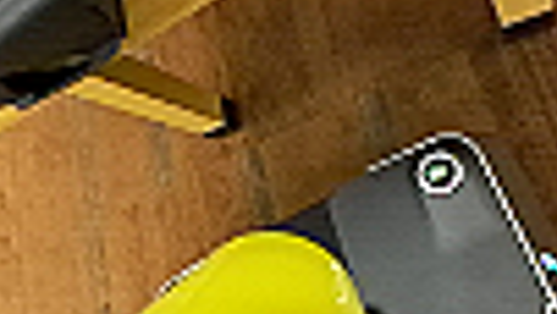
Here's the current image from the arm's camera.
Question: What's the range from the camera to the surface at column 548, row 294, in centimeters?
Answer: ~54.2 centimeters

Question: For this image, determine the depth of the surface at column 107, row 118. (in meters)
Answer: ~1.554 meters

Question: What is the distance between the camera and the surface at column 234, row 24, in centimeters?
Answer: ~130.5 centimeters

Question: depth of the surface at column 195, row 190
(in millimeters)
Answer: ~1294 millimeters

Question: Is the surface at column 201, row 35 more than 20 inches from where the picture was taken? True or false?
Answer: True

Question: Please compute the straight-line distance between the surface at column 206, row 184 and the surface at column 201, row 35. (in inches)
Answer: ~16.1 inches

